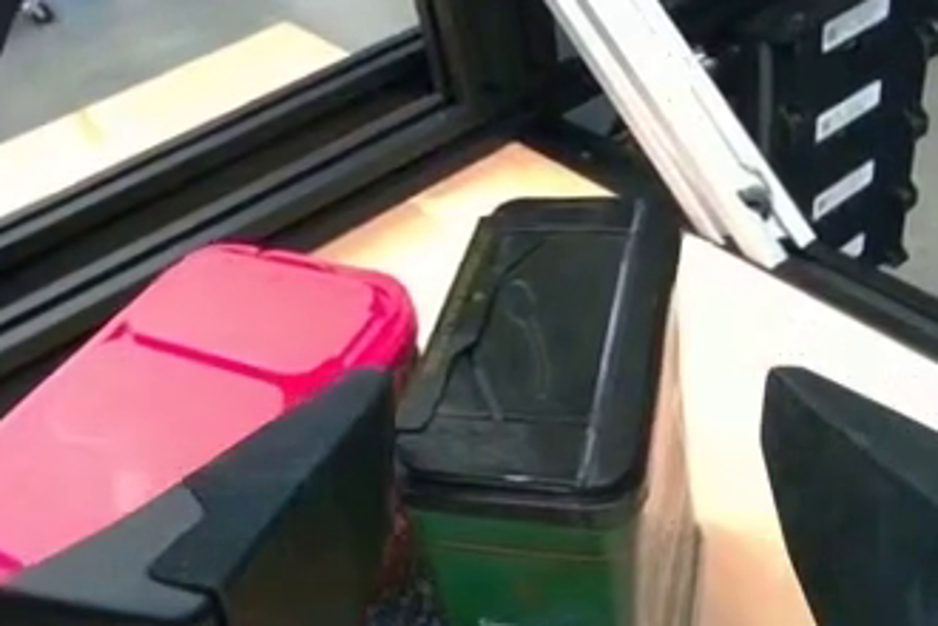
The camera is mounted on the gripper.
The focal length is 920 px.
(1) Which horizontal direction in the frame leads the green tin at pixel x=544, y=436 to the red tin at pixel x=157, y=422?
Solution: left
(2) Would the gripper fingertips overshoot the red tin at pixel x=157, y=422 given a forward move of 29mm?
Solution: yes
